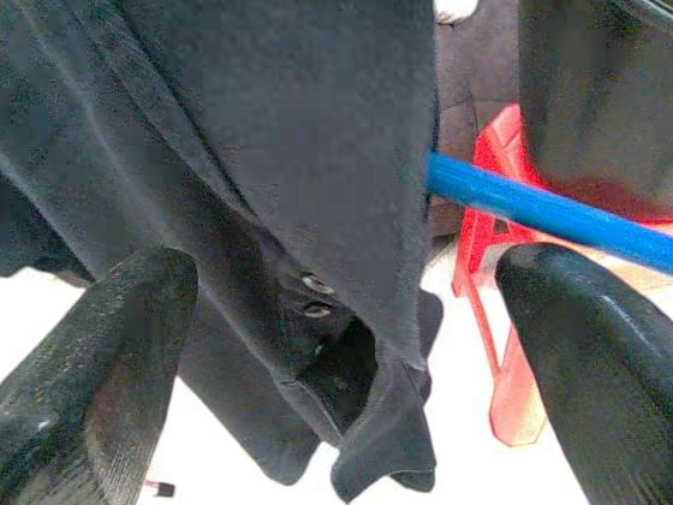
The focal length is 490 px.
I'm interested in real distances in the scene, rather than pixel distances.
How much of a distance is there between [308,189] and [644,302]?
0.06 metres

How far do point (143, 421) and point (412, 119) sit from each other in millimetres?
63

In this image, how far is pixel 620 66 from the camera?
0.35 m

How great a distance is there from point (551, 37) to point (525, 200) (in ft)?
1.17

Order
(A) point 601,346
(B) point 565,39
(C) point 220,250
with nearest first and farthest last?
(A) point 601,346 < (C) point 220,250 < (B) point 565,39

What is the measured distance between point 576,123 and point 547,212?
39.6 cm

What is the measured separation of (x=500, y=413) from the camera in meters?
0.72

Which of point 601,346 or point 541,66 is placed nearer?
point 601,346

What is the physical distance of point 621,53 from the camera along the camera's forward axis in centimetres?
33.7

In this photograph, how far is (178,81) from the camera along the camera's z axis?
0.267ft

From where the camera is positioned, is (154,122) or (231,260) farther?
(231,260)

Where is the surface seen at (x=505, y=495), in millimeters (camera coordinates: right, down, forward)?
(248, 359, 735)

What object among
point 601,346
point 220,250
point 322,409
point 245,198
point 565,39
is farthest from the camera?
point 565,39

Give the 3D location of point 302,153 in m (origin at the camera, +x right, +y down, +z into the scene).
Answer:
(-0.006, -0.017, 0.085)

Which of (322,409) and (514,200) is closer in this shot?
(514,200)

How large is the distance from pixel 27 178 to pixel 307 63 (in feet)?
0.37

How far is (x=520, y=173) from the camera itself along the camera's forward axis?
0.56 metres

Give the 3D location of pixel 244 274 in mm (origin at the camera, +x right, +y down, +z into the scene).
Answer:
(-27, 6, 141)

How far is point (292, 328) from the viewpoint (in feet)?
0.51

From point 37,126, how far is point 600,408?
146mm

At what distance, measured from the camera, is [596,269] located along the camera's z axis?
83 mm

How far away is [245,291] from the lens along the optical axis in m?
0.14

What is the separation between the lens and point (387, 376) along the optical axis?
14.0cm
